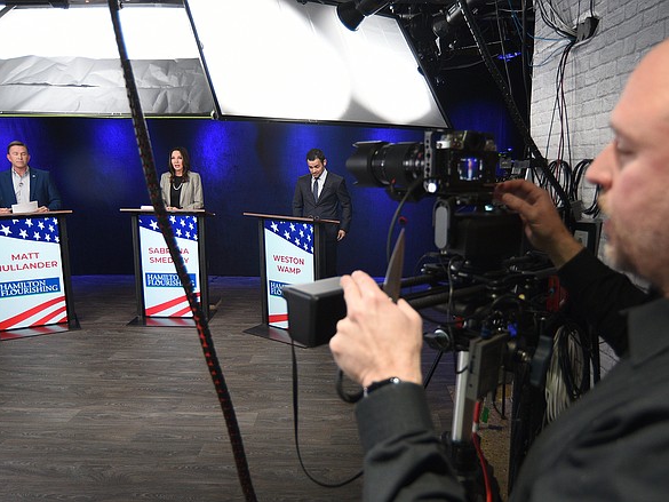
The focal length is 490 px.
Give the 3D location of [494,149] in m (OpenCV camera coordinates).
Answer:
(0.36, -0.23, 1.08)

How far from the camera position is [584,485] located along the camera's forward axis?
487mm

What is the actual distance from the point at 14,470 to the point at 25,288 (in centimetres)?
218

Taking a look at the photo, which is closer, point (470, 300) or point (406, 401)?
point (406, 401)

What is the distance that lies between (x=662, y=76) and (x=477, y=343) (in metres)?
0.58

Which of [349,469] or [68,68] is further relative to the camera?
[68,68]

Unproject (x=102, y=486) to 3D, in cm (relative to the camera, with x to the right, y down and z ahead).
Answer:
(-98, 100, 214)

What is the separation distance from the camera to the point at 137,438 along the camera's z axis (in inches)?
98.9

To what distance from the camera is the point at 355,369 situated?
75 cm

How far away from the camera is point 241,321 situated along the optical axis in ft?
15.0

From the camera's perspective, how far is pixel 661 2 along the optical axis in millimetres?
1828

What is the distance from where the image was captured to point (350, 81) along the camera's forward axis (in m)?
3.69

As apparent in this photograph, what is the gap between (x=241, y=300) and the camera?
5.46m

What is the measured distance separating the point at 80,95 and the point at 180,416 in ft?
9.08

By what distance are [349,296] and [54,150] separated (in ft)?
23.1

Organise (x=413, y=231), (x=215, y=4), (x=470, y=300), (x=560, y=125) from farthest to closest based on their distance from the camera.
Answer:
(x=413, y=231) > (x=215, y=4) > (x=560, y=125) > (x=470, y=300)

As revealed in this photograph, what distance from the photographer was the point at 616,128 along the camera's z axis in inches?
23.5

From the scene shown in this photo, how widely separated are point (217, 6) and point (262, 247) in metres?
1.83

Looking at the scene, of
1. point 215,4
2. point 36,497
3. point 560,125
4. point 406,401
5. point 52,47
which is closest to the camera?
point 406,401

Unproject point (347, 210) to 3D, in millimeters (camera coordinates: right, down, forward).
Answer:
(130, -396, 4859)

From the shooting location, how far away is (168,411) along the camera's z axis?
2.80 m

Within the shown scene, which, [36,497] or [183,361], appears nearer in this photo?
[36,497]

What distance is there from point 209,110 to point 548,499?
3.69 m
